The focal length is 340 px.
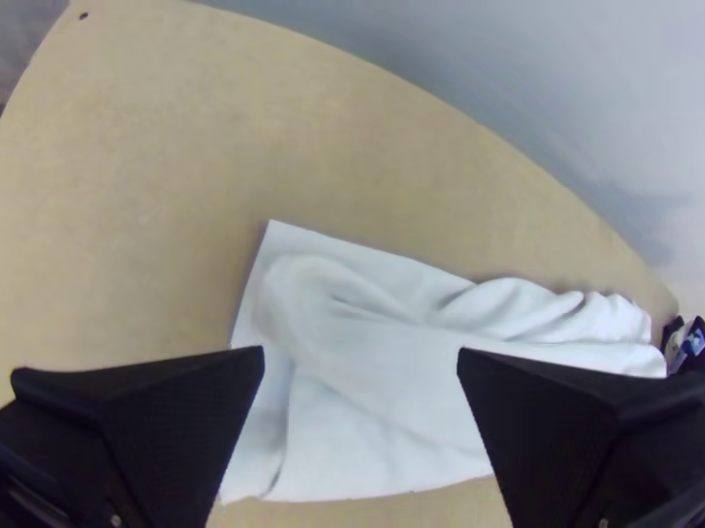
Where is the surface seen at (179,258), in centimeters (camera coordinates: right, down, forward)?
(-9.2, -0.3, 16.3)

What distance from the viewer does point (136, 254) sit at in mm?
153

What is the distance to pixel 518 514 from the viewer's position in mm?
60

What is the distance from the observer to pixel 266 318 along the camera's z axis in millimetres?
181

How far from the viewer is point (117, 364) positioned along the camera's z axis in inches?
5.72

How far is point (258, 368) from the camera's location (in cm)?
10.6

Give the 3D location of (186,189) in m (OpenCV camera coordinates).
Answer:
(-0.090, -0.041, 0.164)

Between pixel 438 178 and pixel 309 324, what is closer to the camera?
pixel 309 324

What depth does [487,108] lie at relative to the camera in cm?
39.6

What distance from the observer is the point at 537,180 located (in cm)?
28.1

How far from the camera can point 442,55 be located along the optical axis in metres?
0.324

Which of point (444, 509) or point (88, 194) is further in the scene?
point (444, 509)

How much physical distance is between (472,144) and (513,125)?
236mm

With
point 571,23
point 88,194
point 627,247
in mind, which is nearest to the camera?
point 88,194

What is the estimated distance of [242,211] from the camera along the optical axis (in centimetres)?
17.7

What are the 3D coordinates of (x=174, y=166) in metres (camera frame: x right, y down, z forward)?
(-0.097, -0.054, 0.162)

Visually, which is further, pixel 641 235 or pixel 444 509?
pixel 641 235

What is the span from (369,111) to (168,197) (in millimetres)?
137

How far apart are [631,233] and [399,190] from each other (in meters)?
0.720

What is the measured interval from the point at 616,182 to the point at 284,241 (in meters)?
0.570

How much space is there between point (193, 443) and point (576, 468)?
0.082 meters

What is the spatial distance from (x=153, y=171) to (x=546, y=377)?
0.634 feet

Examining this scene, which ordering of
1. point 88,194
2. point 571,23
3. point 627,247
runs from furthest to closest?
1. point 627,247
2. point 571,23
3. point 88,194
